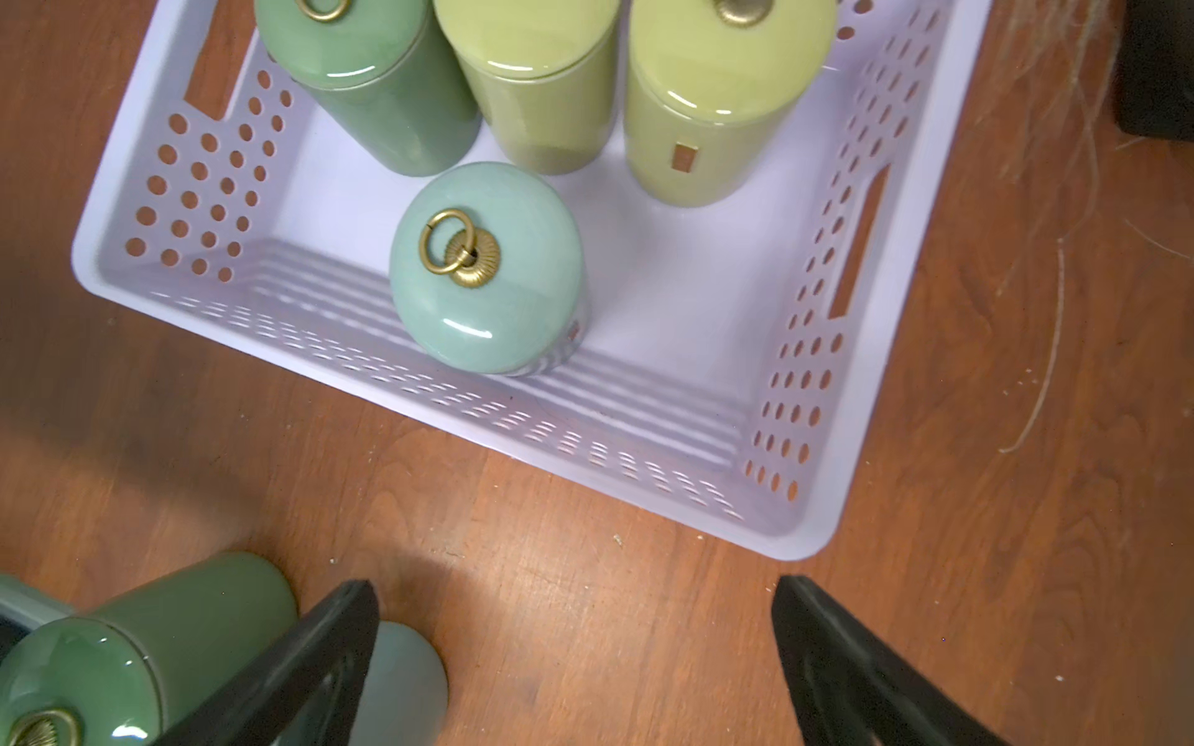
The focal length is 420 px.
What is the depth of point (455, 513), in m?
0.248
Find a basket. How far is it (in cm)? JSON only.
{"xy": [703, 413], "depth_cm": 23.9}
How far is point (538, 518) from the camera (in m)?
0.244
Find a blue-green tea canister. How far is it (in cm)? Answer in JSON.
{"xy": [491, 306], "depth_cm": 15.6}
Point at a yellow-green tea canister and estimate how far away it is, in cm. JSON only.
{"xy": [536, 50], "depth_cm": 16.7}
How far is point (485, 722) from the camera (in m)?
0.241
